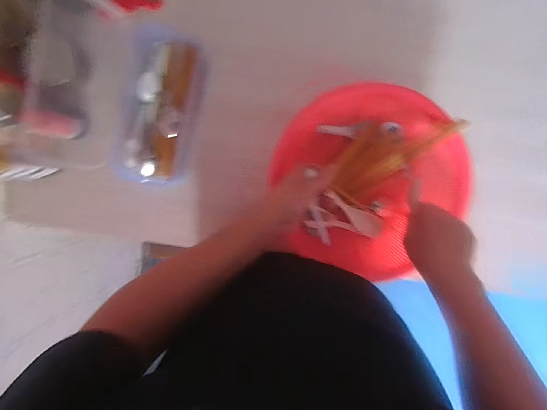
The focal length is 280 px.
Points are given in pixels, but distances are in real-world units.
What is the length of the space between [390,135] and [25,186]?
2.537 feet

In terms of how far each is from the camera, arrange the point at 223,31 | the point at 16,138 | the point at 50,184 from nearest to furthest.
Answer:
the point at 16,138, the point at 223,31, the point at 50,184

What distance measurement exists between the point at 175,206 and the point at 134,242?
55.0cm

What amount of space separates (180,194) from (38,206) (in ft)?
1.220

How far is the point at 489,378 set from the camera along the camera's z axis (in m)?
0.335

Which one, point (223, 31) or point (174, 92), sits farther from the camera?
point (223, 31)

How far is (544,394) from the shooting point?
0.297 meters

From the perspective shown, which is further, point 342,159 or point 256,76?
point 256,76

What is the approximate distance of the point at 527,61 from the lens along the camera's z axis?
575 mm

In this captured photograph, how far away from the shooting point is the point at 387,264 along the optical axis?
0.491 m

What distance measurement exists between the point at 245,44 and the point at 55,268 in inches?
29.94

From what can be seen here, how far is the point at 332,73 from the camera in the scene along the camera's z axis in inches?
26.32

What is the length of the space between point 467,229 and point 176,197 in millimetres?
513

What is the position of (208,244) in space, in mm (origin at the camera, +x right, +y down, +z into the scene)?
(-86, 52, 372)

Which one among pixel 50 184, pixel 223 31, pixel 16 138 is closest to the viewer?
pixel 16 138

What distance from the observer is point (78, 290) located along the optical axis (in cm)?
84.3

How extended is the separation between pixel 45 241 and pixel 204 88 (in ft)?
1.861

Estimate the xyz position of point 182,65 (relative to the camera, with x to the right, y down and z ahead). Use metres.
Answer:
(-0.172, -0.263, 0.527)

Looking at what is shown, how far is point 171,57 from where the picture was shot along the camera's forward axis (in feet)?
1.745

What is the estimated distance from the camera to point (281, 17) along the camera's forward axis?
2.036 feet

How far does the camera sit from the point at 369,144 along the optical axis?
53.1 cm

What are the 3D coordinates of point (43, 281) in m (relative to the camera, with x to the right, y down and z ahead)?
(-0.598, 0.201, 0.730)
